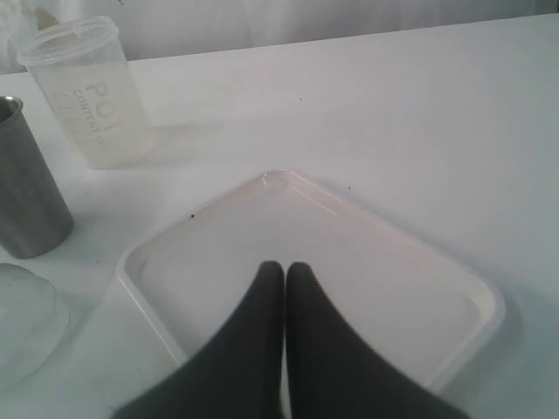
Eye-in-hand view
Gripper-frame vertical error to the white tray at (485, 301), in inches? Move the gripper 3.5 in down.
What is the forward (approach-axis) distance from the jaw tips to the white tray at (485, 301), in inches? That'd be 5.3 in.
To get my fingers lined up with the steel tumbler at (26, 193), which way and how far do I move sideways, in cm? It comes to 20.5 cm to the left.
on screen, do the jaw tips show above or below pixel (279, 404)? The jaw tips appear above pixel (279, 404) in the camera image.
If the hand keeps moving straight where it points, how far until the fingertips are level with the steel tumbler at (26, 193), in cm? About 23.4 cm.
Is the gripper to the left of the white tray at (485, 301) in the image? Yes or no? yes
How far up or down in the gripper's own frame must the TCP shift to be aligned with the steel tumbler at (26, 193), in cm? Move 5.2 cm down.
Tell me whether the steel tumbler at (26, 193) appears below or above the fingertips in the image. The steel tumbler at (26, 193) appears above the fingertips in the image.
